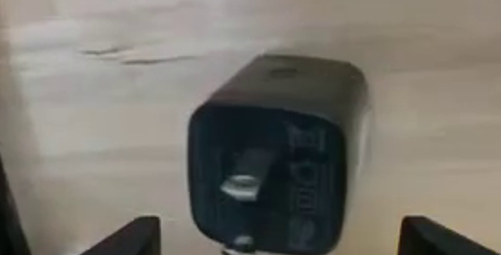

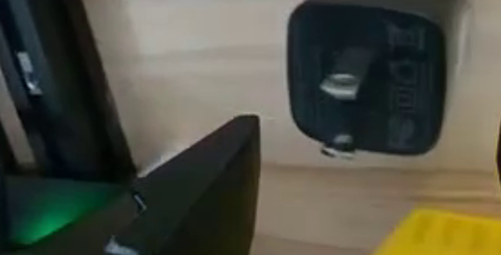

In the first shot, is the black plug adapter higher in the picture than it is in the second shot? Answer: no
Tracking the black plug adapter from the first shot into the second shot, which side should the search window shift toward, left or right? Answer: right
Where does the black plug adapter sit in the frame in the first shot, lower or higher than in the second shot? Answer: lower
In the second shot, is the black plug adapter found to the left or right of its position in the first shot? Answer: right
